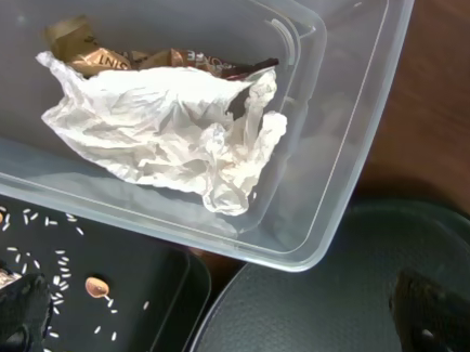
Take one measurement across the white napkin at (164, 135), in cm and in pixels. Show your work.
Actual span ≈ 16.0 cm
Endpoints: (49, 127), (277, 143)
Apparent span = √((277 - 49)² + (143 - 127)²) = 229 px
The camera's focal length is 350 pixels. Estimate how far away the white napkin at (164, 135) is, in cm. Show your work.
Depth = focal length × actual span / apparent span = 350 × 16.0 / 229 = 24.5 cm
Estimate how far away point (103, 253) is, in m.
0.270
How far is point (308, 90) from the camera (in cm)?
28.4
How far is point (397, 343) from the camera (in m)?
0.340
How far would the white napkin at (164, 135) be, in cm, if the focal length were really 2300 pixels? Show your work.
Depth = focal length × actual span / apparent span = 2300 × 16.0 / 229 = 160.7 cm
